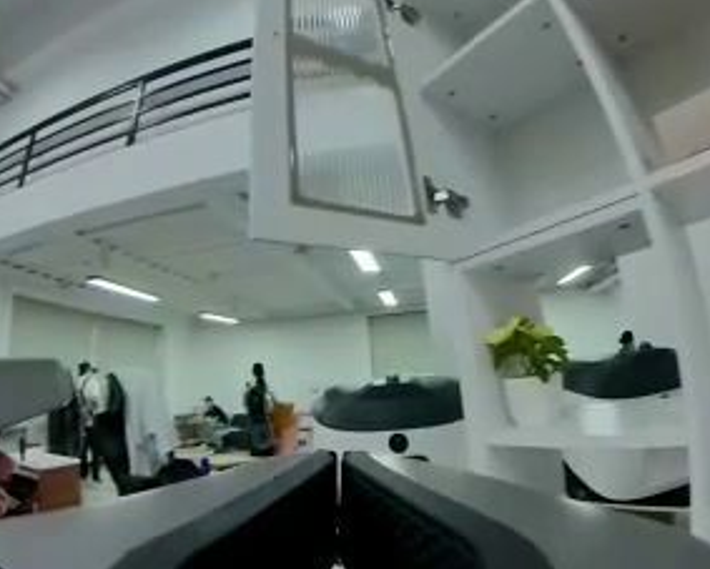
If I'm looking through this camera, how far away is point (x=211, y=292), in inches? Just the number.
219.9
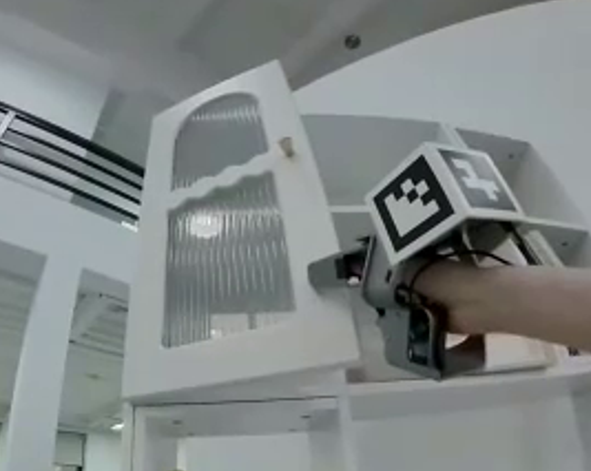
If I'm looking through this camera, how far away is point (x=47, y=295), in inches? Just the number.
58.5
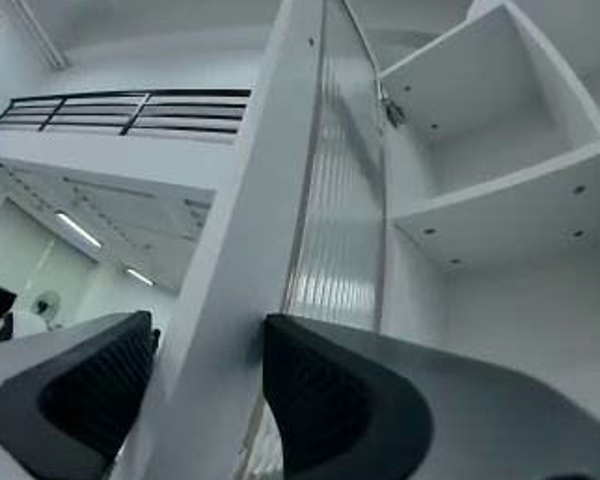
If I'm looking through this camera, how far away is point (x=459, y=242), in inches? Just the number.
17.1
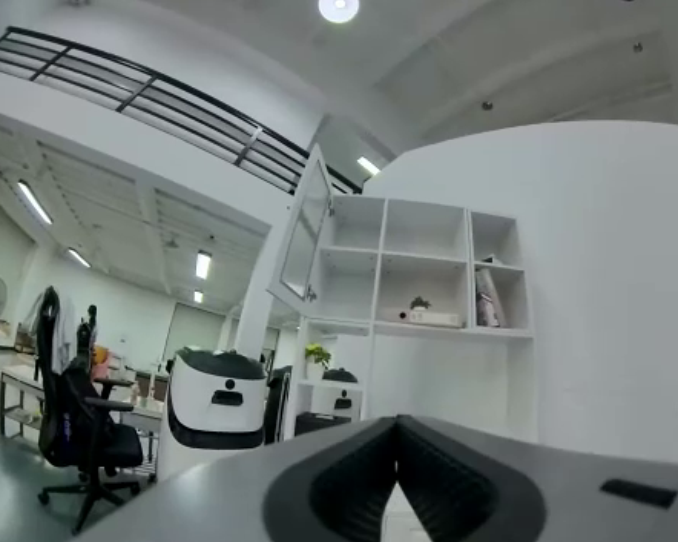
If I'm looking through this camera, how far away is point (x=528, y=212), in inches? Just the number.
45.7
